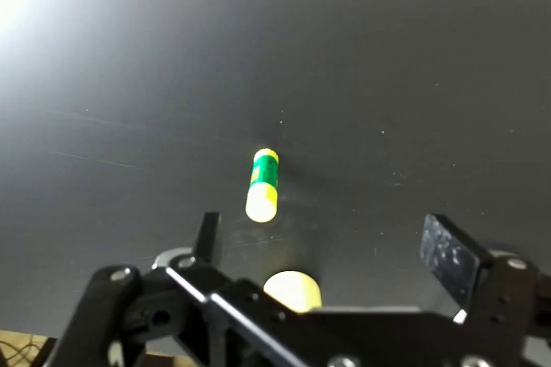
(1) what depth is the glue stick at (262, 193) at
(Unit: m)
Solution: Close to 0.382 meters.
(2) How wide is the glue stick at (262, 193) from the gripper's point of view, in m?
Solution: Something like 0.028 meters.
